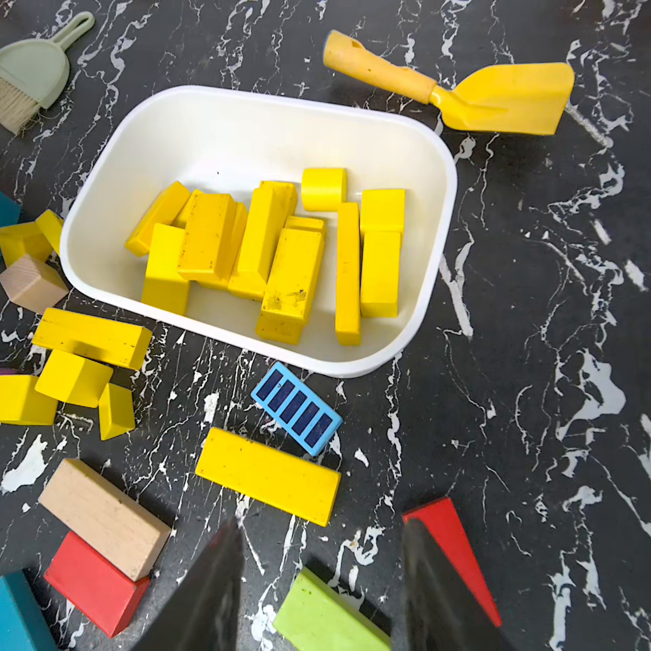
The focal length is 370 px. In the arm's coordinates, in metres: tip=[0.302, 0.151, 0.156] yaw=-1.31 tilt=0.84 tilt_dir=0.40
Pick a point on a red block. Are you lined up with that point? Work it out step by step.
Red block: at (83, 575)
Spot straight below the gripper: (359, 503)
Gap right in the image: about -0.172 m
Gap up in the image: about -0.040 m
Image right, in the arm's axes = (cos(yaw), sin(yaw)) = (cos(-1.31), sin(-1.31)) = (0.258, -0.966)
Image up, in the arm's axes = (-sin(yaw), cos(yaw)) = (0.966, 0.258)
Move = gap right * image right + gap up * image up = -0.172 * (0.258, -0.966) + (-0.040) * (0.966, 0.258) = (-0.083, 0.156) m
Goal = tip + move = (0.302, 0.151) + (-0.083, 0.156) = (0.219, 0.307) m
Length of the move = sqrt((-0.083)^2 + 0.156^2) = 0.177 m
Lined up (within 0.02 m)? 0.177 >= 0.02, so no
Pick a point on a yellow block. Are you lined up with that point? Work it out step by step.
Yellow block: at (282, 480)
Spot straight below the gripper: (359, 503)
Gap right in the image: about -0.046 m
Gap up in the image: about 0.012 m
Image right, in the arm's axes = (cos(yaw), sin(yaw)) = (cos(-1.31), sin(-1.31)) = (0.258, -0.966)
Image up, in the arm's axes = (-sin(yaw), cos(yaw)) = (0.966, 0.258)
Move = gap right * image right + gap up * image up = -0.046 * (0.258, -0.966) + 0.012 * (0.966, 0.258) = (0.000, 0.048) m
Goal = tip + move = (0.302, 0.151) + (0.000, 0.048) = (0.302, 0.199) m
Length of the move = sqrt(0.000^2 + 0.048^2) = 0.048 m
Lined up (within 0.02 m)? 0.048 >= 0.02, so no
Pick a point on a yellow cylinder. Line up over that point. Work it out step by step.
Yellow cylinder: at (322, 182)
Spot straight below the gripper: (359, 503)
Gap right in the image: about -0.019 m
Gap up in the image: about 0.204 m
Image right, in the arm's axes = (cos(yaw), sin(yaw)) = (cos(-1.31), sin(-1.31)) = (0.258, -0.966)
Image up, in the arm's axes = (-sin(yaw), cos(yaw)) = (0.966, 0.258)
Move = gap right * image right + gap up * image up = -0.019 * (0.258, -0.966) + 0.204 * (0.966, 0.258) = (0.192, 0.071) m
Goal = tip + move = (0.302, 0.151) + (0.192, 0.071) = (0.494, 0.222) m
Length of the move = sqrt(0.192^2 + 0.071^2) = 0.205 m
Lined up before moving (within 0.02 m)? 0.205 >= 0.02, so no
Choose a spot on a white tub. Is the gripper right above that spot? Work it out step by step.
White tub: at (214, 139)
Spot straight below the gripper: (359, 503)
Gap right in the image: about -0.109 m
Gap up in the image: about 0.254 m
Image right, in the arm's axes = (cos(yaw), sin(yaw)) = (cos(-1.31), sin(-1.31)) = (0.258, -0.966)
Image up, in the arm's axes = (-sin(yaw), cos(yaw)) = (0.966, 0.258)
Move = gap right * image right + gap up * image up = -0.109 * (0.258, -0.966) + 0.254 * (0.966, 0.258) = (0.217, 0.171) m
Goal = tip + move = (0.302, 0.151) + (0.217, 0.171) = (0.519, 0.322) m
Length of the move = sqrt(0.217^2 + 0.171^2) = 0.276 m
Lined up (within 0.02 m)? 0.276 >= 0.02, so no
